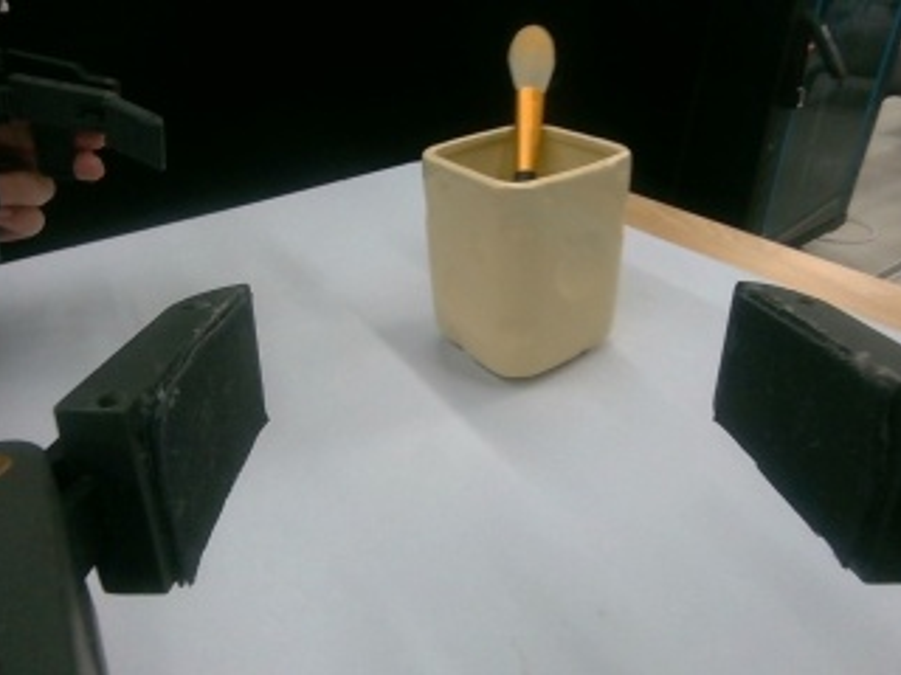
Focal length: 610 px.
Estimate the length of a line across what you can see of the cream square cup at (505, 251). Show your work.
Real span ≈ 9.9 cm
Endpoints: (429, 251), (620, 251)
Span in pixels = 620 - 429 = 191 px
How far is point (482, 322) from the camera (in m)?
0.314
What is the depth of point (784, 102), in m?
1.398
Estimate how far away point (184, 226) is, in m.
0.538
